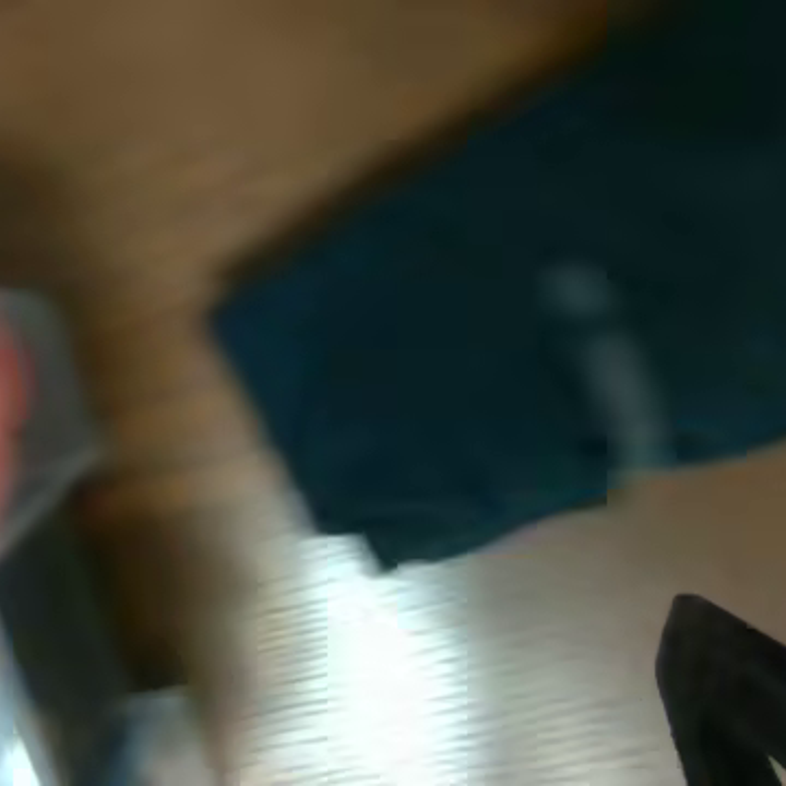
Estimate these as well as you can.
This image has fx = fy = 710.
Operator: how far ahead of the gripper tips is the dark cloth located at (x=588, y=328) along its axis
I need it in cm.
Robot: about 14.0 cm
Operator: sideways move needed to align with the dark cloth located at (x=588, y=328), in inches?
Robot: 3.3 in to the right
